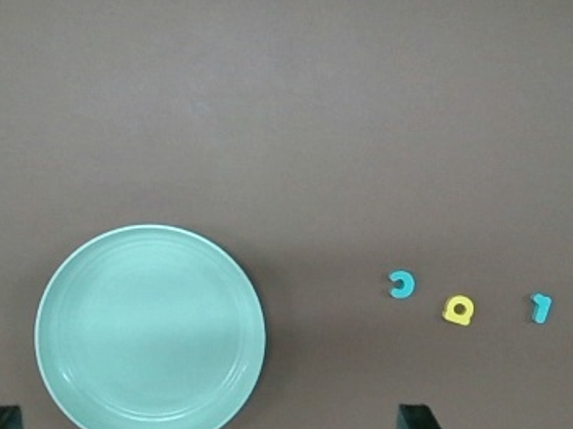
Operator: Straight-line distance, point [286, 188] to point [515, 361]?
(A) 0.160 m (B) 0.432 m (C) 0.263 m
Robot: C
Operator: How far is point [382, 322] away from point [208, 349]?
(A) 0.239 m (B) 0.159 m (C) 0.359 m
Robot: B
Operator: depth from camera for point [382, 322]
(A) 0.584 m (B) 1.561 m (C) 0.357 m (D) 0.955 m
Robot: A
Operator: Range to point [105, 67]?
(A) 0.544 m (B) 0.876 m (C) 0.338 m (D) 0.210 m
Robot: A
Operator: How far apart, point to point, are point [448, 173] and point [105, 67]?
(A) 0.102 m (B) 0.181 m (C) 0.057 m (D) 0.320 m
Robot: D
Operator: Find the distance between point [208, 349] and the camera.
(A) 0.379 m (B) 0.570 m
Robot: B
